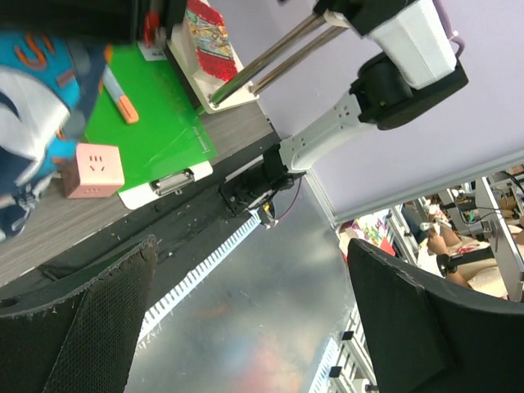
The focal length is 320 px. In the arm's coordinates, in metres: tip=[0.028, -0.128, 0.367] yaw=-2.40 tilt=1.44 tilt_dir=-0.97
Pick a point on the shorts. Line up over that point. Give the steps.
Shorts: pixel (37, 90)
Spot straight below the gripper: (31, 319)
Error right in the image ≈ -0.092 m
Error up in the image ≈ 0.089 m
Image right, in the arm's axes = (cos(yaw), sin(yaw)) = (cos(-2.40), sin(-2.40)) = (-0.737, -0.675)
Image up, in the arm's axes = (-sin(yaw), cos(yaw)) = (0.675, -0.737)
Move = error right × image right + error up × image up = -0.092 × (-0.737, -0.675) + 0.089 × (0.675, -0.737) = (0.128, -0.003) m
Target = tip + move = (0.028, -0.128) + (0.128, -0.003) = (0.156, -0.131) m
Length of the move = √(0.128² + (-0.003)²) = 0.128 m
Lined up already (within 0.02 m)? 0.128 ≥ 0.02, so no
